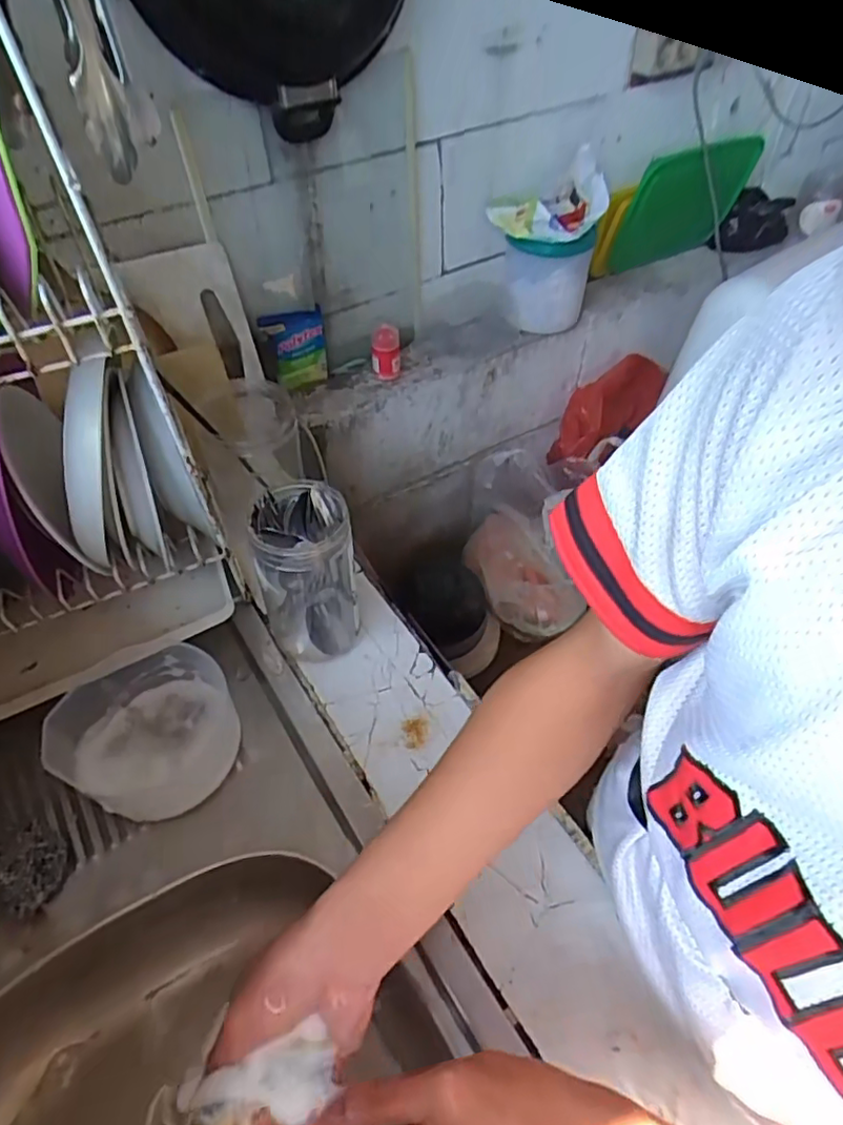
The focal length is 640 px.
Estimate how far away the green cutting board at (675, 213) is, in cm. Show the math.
Endpoints: (607, 272), (763, 138)
Actual size ≈ 36.5 cm
Size in pixels = √((763 − 607)² + (272 − 138)²) = 206 px
Distance = focal length × actual size ÷ size in pixels = 640 × 36.5 ÷ 206 = 113.4 cm
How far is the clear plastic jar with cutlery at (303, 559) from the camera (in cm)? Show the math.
Endpoints: (290, 484), (325, 659)
Actual size ≈ 16.9 cm
Size in pixels = √((325 − 290)² + (659 − 484)²) = 178 px
Distance = focal length × actual size ÷ size in pixels = 640 × 16.9 ÷ 178 = 60.8 cm
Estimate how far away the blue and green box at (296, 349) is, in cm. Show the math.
Endpoints: (289, 312), (300, 389)
Actual size ≈ 11.4 cm
Size in pixels = √((300 − 289)² + (389 − 312)²) = 78 px
Distance = focal length × actual size ÷ size in pixels = 640 × 11.4 ÷ 78 = 93.5 cm
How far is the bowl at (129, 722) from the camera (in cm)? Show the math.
Endpoints: (44, 767), (228, 685)
Actual size ≈ 17.8 cm
Size in pixels = √((228 − 44)² + (767 − 685)²) = 201 px
Distance = focal length × actual size ÷ size in pixels = 640 × 17.8 ÷ 201 = 56.7 cm
